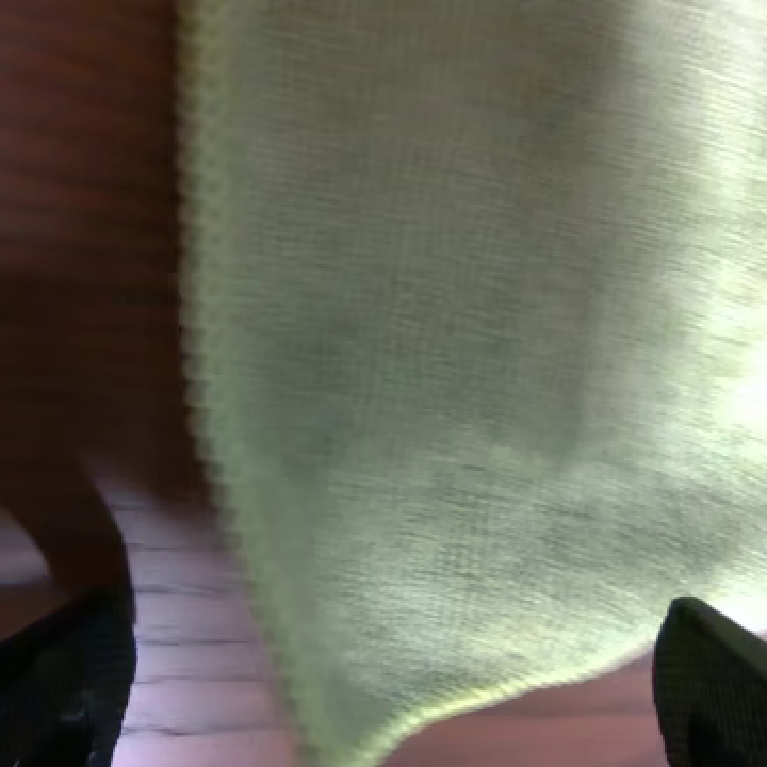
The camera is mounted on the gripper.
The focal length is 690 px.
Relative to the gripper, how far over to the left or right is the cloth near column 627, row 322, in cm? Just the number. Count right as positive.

+4.3

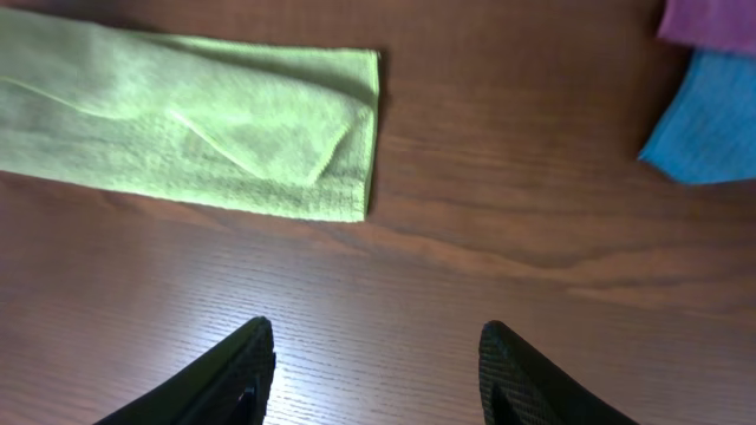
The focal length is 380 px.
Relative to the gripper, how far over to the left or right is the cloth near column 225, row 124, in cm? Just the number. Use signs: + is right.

-11.0

